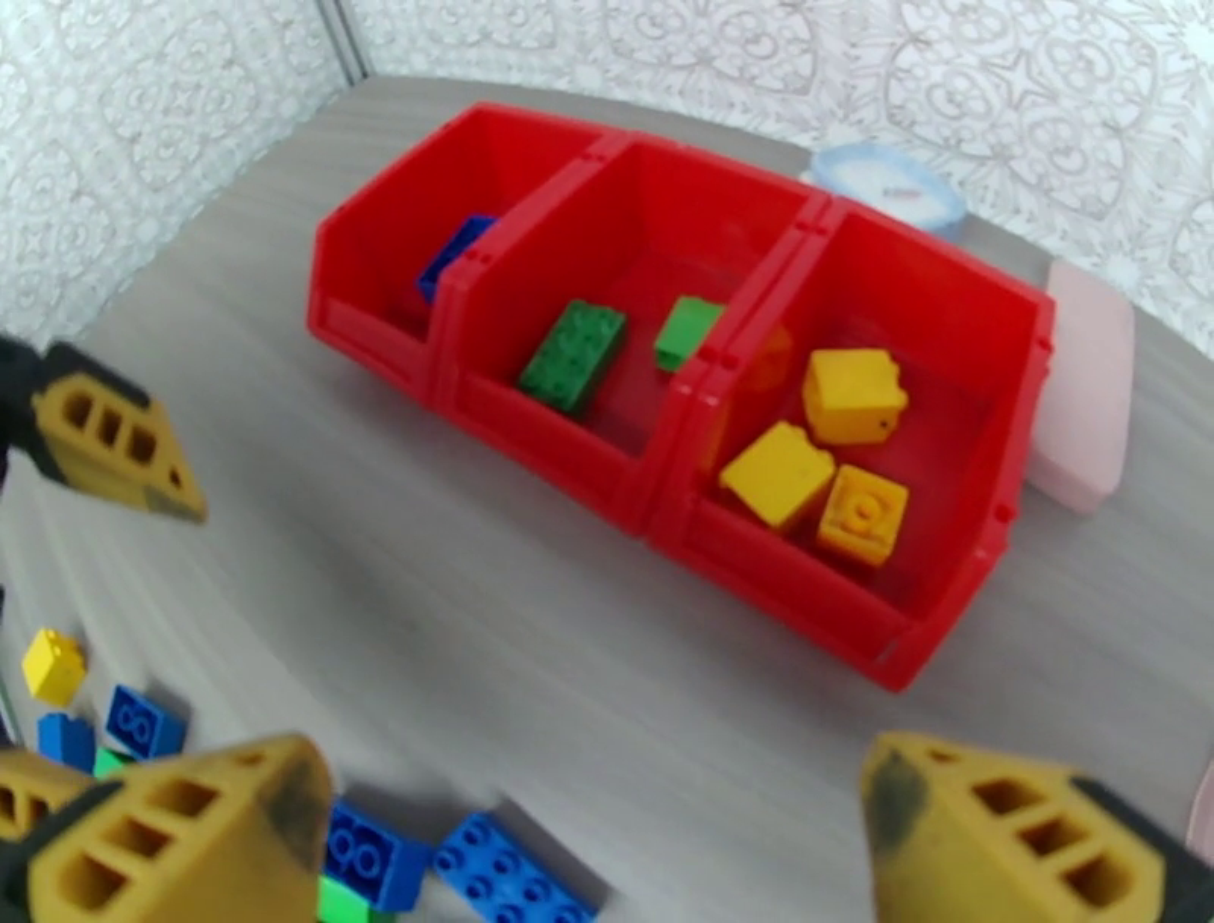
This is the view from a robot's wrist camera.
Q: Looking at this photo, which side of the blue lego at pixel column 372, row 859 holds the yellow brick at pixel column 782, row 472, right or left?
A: right
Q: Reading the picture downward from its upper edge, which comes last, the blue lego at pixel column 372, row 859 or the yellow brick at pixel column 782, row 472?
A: the blue lego
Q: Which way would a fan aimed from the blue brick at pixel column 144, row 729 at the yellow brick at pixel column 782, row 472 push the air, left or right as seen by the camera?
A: right
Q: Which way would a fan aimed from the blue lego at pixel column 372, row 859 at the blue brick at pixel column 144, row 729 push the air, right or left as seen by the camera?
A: left
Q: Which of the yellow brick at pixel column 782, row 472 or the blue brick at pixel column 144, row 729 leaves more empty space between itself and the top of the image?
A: the blue brick
